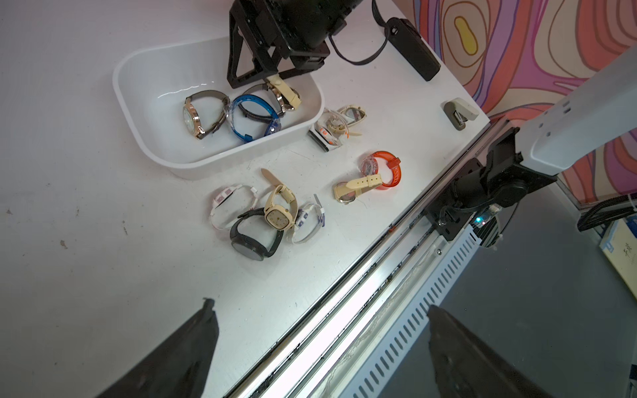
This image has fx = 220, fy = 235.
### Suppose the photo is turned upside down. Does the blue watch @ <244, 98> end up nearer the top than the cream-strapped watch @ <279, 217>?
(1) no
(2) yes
1

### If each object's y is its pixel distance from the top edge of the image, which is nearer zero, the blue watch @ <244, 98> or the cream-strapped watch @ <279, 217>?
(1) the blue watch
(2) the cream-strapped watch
1

